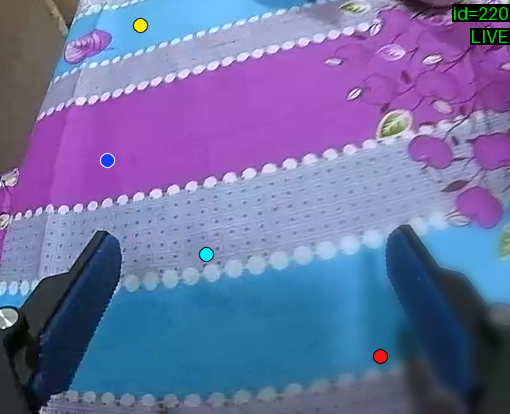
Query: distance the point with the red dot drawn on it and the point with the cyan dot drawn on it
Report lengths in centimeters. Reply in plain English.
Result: 7.7 centimeters
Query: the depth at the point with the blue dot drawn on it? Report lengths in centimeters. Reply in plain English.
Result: 19.8 centimeters from the camera.
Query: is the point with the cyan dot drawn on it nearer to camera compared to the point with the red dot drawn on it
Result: No
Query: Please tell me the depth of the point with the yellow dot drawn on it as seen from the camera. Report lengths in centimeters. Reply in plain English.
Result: That's 26.1 centimeters.
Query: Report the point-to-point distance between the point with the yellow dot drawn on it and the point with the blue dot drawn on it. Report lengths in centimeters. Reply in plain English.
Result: roughly 12.5 centimeters
